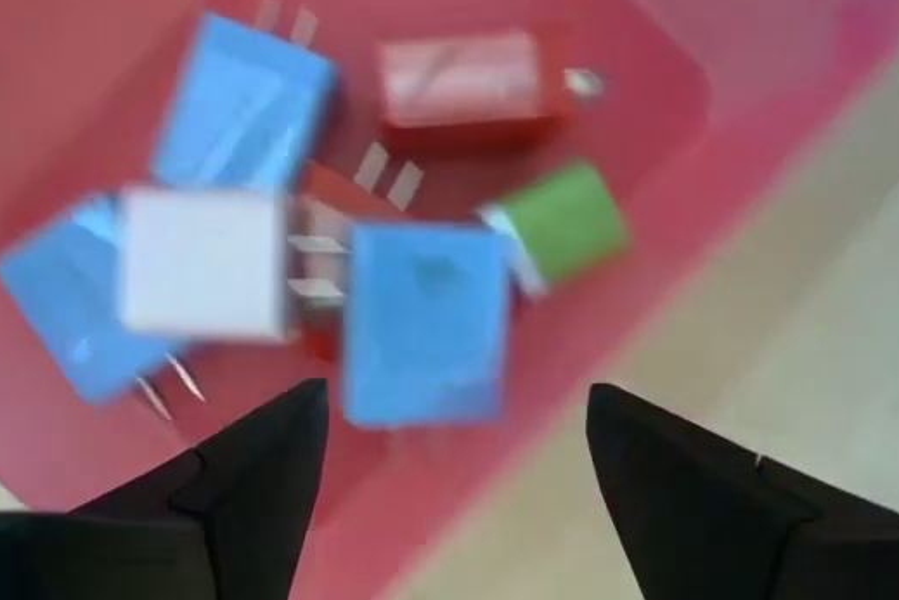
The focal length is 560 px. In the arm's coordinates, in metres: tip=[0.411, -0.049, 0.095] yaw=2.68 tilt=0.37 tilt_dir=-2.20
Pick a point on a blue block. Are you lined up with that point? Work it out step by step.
Blue block: at (426, 311)
Where the gripper would land: (429, 377)
Gap right in the picture ≈ -0.001 m
Gap up in the picture ≈ 0.018 m
Picture right, in the arm's axes = (cos(yaw), sin(yaw)) = (cos(2.68), sin(2.68)) = (-0.895, 0.445)
Picture up, in the arm's axes = (-sin(yaw), cos(yaw)) = (-0.445, -0.895)
Move = gap right × picture right + gap up × picture up = -0.001 × (-0.895, 0.445) + 0.018 × (-0.445, -0.895) = (-0.007, -0.017) m
New position = tip + move = (0.411, -0.049) + (-0.007, -0.017) = (0.404, -0.066) m
Distance to move = √((-0.007)² + (-0.017)²) = 0.018 m
Lined up (within 0.02 m)? 0.018 < 0.02, so yes
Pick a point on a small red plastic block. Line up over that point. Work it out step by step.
Small red plastic block: at (477, 96)
Where the gripper would land: (429, 377)
Gap right in the picture ≈ 0.014 m
Gap up in the picture ≈ 0.081 m
Picture right, in the arm's axes = (cos(yaw), sin(yaw)) = (cos(2.68), sin(2.68)) = (-0.895, 0.445)
Picture up, in the arm's axes = (-sin(yaw), cos(yaw)) = (-0.445, -0.895)
Move = gap right × picture right + gap up × picture up = 0.014 × (-0.895, 0.445) + 0.081 × (-0.445, -0.895) = (-0.049, -0.066) m
New position = tip + move = (0.411, -0.049) + (-0.049, -0.066) = (0.362, -0.115) m
Distance to move = √((-0.049)² + (-0.066)²) = 0.082 m
Already lined up (within 0.02 m)? 0.082 ≥ 0.02, so no
